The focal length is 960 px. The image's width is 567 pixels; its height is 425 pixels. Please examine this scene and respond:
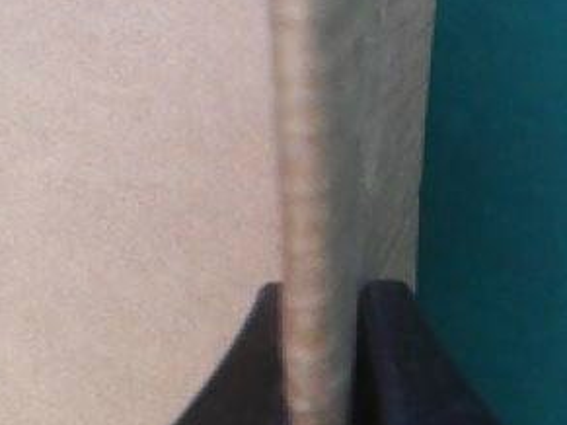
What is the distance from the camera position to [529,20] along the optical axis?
8.52 inches

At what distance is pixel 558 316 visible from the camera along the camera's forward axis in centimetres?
22.3

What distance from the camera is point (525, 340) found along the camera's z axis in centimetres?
22.8

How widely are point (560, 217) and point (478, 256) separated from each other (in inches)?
0.89

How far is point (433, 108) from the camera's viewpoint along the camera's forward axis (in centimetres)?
23.3

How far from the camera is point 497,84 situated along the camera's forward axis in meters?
0.223

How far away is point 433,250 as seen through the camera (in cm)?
23.8

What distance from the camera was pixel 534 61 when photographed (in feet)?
0.712

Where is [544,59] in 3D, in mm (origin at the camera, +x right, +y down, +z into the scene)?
(60, -35, 216)

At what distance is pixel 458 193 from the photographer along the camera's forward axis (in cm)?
23.2

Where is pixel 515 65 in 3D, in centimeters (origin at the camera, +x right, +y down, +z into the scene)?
(5.4, -3.4, 22.0)

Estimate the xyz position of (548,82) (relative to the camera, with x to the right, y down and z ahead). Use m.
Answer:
(0.061, -0.029, 0.216)

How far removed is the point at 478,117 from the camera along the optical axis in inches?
8.92
